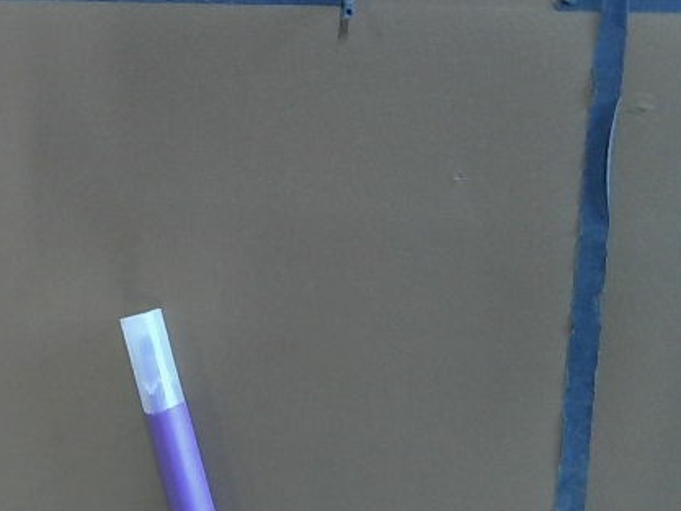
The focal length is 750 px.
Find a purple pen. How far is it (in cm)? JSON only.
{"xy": [182, 471], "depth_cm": 27.1}
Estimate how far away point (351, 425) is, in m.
0.272
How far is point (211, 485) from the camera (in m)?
0.280
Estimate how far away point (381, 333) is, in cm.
27.0
